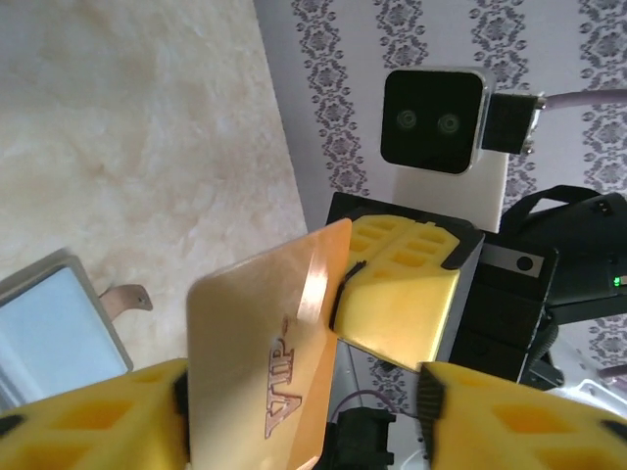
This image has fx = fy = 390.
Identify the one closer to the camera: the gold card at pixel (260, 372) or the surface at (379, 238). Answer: gold card at pixel (260, 372)
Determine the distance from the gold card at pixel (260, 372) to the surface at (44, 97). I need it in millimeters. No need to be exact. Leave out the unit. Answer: 284
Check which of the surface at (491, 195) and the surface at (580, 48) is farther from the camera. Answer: surface at (580, 48)
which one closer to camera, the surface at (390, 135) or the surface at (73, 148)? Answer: surface at (390, 135)
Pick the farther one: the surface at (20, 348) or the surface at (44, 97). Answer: surface at (44, 97)
